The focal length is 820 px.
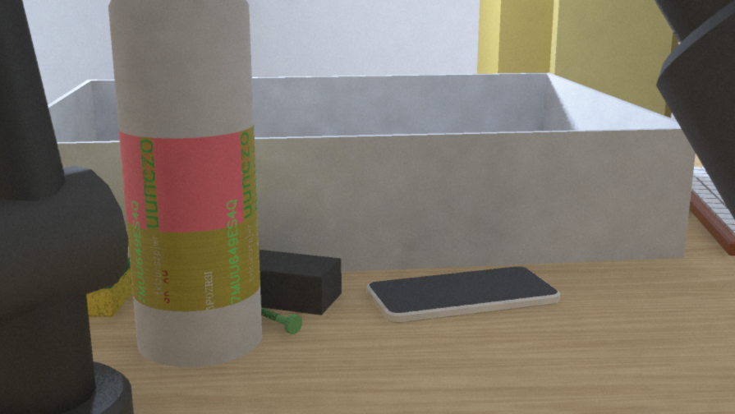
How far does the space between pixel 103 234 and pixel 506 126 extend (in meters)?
0.78

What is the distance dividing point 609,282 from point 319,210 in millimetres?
254

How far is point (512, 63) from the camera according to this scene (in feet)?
7.35

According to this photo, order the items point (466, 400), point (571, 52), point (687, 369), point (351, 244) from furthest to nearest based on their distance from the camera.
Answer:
point (571, 52) > point (351, 244) > point (687, 369) > point (466, 400)

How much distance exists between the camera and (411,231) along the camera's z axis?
0.72 meters

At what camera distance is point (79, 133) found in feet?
3.15

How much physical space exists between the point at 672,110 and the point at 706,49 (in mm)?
27

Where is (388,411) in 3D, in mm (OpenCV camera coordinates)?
(12, 123, 494)

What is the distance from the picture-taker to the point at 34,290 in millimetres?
393

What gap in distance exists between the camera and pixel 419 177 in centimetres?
70.5

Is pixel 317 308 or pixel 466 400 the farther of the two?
pixel 317 308

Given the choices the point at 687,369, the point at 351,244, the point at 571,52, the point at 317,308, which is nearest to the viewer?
the point at 687,369

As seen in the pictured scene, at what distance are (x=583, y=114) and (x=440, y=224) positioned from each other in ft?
1.12

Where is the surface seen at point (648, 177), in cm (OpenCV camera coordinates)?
(24.9, -2.6, 73.0)

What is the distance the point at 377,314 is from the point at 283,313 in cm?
7.2

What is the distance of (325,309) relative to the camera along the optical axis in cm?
63.7

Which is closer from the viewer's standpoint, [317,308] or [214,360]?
[214,360]

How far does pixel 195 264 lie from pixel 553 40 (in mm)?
1856

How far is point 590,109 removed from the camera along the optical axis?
0.95 m

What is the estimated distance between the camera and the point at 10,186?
0.39m

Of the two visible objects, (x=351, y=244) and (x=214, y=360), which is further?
(x=351, y=244)

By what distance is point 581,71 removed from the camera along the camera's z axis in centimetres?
221.0

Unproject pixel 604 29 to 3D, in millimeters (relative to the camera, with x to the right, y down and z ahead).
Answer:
(626, -470, 2181)
